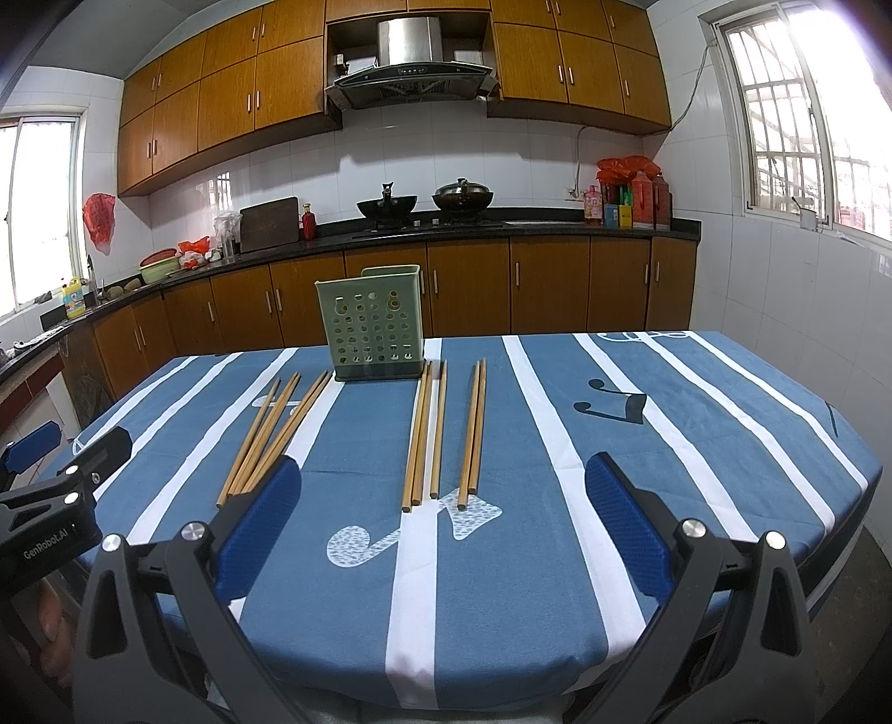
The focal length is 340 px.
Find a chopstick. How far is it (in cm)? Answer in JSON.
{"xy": [258, 418], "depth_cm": 37.4}
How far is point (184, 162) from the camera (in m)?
1.352
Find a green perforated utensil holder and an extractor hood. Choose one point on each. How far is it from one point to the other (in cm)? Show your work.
Green perforated utensil holder: pixel (373, 312), depth ≈ 42.5 cm
Extractor hood: pixel (413, 71), depth ≈ 121.0 cm
Gap in the image plane ≈ 135.6 cm
Depth gap = 121.0 - 42.5 = 78.5 cm
Straight-line distance = √(gap in the image plane² + depth gap²) = √(135.6² + 78.5²) = 156.7 cm
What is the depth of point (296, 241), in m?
1.852
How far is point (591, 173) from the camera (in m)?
1.838
